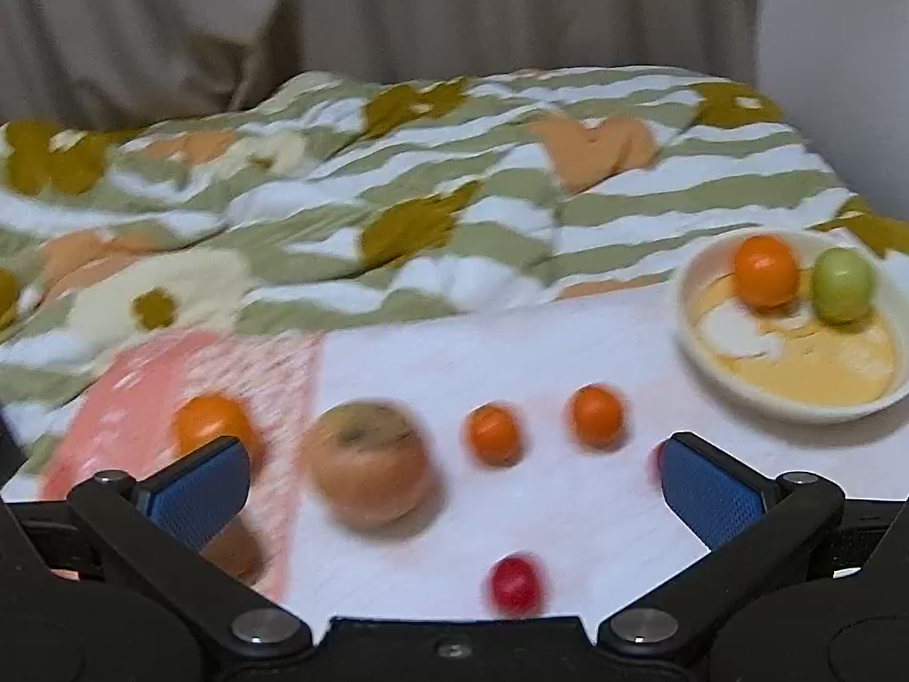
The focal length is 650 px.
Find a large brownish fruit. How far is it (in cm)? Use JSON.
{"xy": [369, 462], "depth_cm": 32.1}
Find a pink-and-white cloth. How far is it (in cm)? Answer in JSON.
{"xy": [458, 359], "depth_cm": 45.6}
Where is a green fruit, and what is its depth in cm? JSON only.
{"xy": [843, 284], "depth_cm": 40.2}
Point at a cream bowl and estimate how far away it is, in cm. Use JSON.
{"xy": [905, 376], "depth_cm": 35.6}
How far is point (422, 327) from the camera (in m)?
0.490
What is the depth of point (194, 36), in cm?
127.5
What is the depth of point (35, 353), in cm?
78.2
